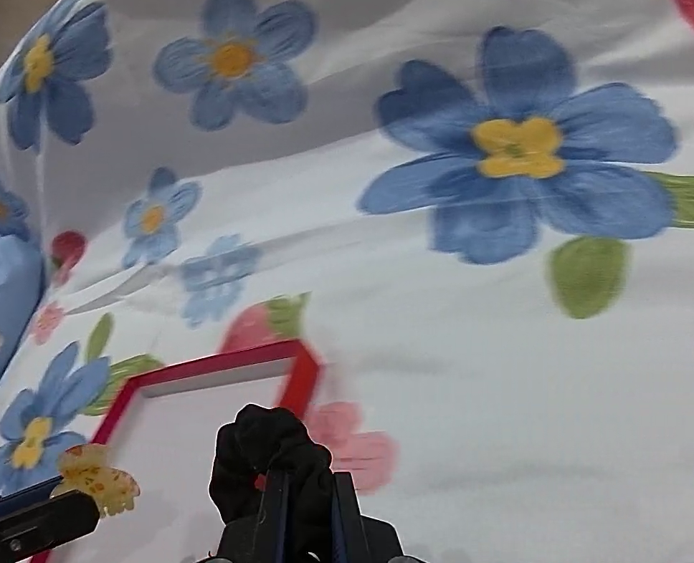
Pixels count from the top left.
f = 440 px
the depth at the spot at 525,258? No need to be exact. 27 cm or so.
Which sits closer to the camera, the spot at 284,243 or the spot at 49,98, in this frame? The spot at 284,243 is closest.
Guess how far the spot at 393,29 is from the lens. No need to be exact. That's 38 cm.
